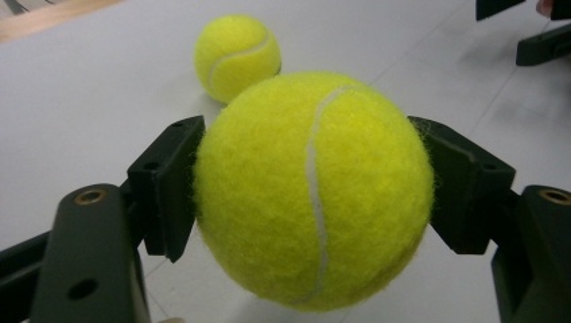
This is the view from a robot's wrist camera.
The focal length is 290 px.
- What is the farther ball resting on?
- The farther ball is resting on a pale, flat surface.
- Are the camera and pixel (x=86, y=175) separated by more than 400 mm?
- No.
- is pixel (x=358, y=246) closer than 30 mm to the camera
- No.
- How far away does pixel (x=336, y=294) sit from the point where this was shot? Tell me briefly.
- 76 mm or so.
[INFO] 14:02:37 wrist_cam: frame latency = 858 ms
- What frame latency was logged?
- 858 ms
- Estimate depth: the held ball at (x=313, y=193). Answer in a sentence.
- The depth is 68 mm.
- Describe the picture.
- A black gripper holds a yellow tennis ball close to the camera, with another tennis ball behind it on a pale surface.
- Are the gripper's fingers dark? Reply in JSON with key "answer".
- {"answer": "yes"}
